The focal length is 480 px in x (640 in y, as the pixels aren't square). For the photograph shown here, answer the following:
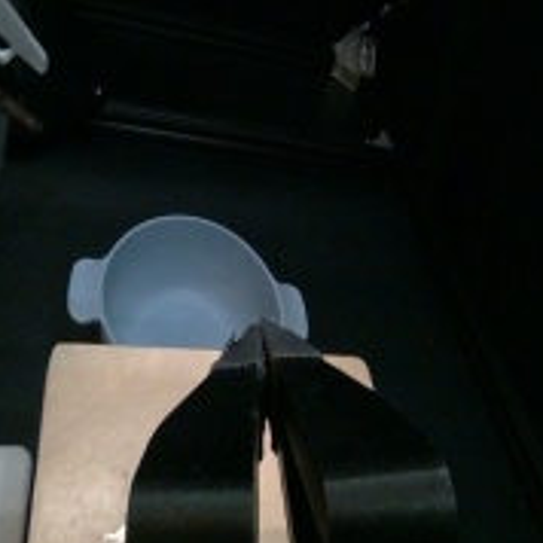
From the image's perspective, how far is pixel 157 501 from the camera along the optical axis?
0.07 metres

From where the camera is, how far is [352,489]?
7.3 cm

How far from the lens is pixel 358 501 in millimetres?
72

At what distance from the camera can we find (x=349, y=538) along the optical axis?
0.07m

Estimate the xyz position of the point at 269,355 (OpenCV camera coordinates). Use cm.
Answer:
(-0.1, 1.6, 11.8)

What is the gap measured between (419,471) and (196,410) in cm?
4.0

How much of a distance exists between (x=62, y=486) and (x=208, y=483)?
0.13 meters

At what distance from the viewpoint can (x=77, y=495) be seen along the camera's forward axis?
0.17 m

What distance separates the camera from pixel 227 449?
80 mm

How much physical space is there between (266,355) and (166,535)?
0.05 m

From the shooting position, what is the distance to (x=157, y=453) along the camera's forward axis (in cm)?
7.8

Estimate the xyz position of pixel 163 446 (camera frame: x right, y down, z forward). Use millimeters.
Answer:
(-18, 22, 80)

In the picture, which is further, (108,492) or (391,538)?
(108,492)

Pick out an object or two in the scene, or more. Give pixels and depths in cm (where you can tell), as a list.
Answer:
- wooden box (108, 526): 17.1 cm
- blue-grey bowl (184, 282)

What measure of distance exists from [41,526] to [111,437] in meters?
0.04

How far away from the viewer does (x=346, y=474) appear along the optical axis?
7.5 centimetres
